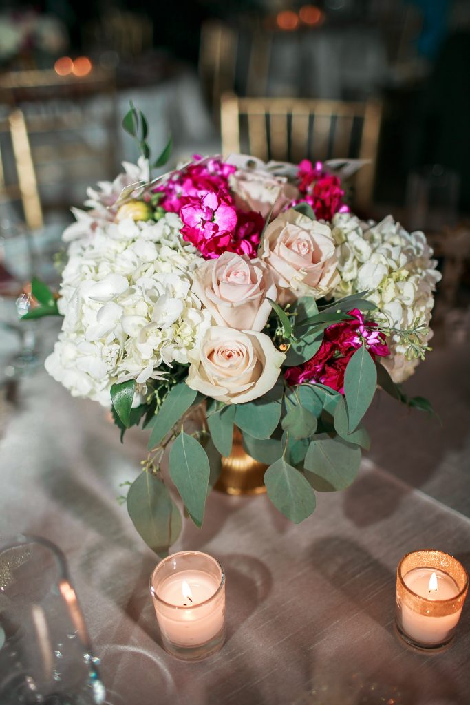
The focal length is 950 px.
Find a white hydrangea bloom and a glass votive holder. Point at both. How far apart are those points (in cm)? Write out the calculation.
White hydrangea bloom: pixel (126, 307), depth ≈ 66.5 cm
Glass votive holder: pixel (189, 604), depth ≈ 68.3 cm
Difference across the image ≈ 21.7 cm
Depth difference = 68.3 - 66.5 = 1.8 cm
Straight-line distance = √(difference across the image² + depth difference²) = √(21.7² + 1.8²) = 21.8 cm
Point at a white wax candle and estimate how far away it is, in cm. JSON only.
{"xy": [428, 622], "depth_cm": 66.5}
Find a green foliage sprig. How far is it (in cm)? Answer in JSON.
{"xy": [141, 135], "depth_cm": 81.0}
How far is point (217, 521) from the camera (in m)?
0.799
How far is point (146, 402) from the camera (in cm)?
73.2
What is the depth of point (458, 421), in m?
0.922
